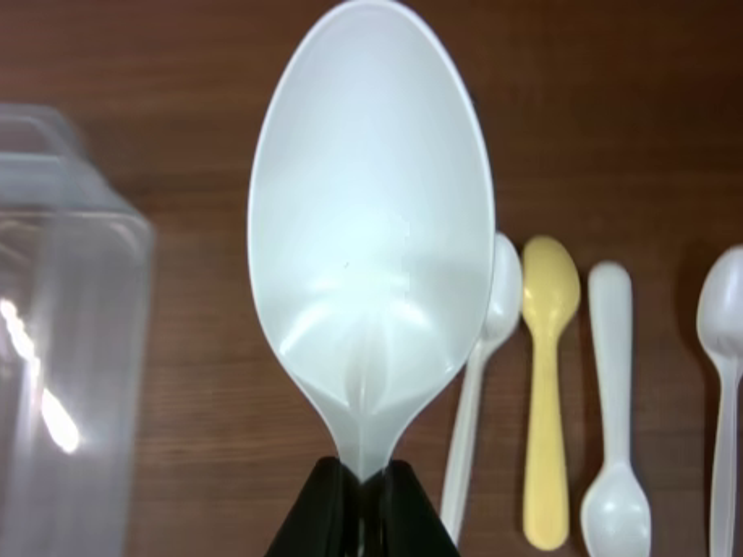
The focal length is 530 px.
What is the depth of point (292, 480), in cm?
27.1
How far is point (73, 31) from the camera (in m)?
0.33
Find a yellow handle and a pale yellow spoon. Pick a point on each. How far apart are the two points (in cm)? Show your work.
Yellow handle: pixel (546, 494), depth: about 25.8 cm
Pale yellow spoon: pixel (549, 267), depth: about 27.5 cm
Offset in the image plane: about 11.3 cm
Depth offset = 27.5 - 25.8 = 1.7 cm
Distance = sqrt(offset in the image plane^2 + depth offset^2) = sqrt(11.3^2 + 1.7^2) = 11.4 cm
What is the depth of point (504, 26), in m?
0.32
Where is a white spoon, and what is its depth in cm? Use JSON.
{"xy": [735, 301], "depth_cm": 26.5}
